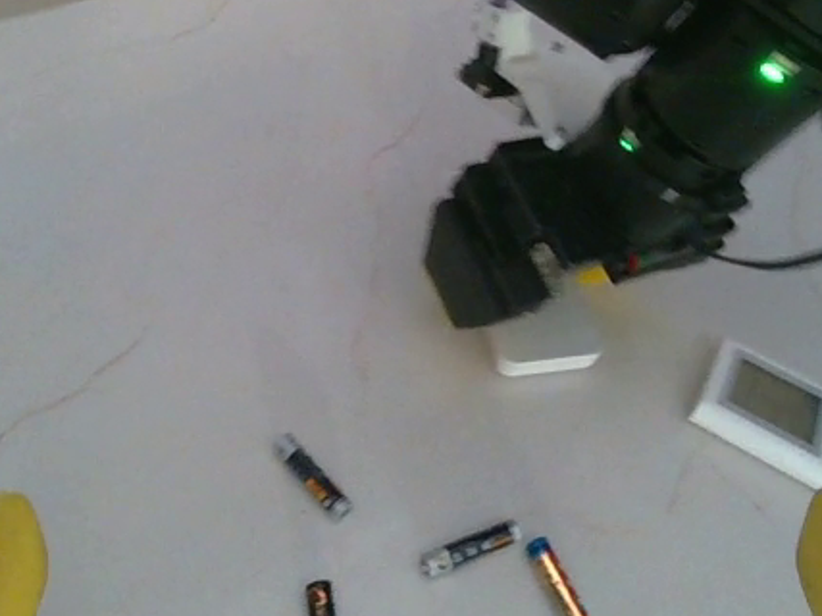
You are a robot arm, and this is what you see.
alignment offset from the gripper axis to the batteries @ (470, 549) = right: 23 mm and down: 171 mm
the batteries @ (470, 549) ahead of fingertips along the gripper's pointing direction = 154 mm
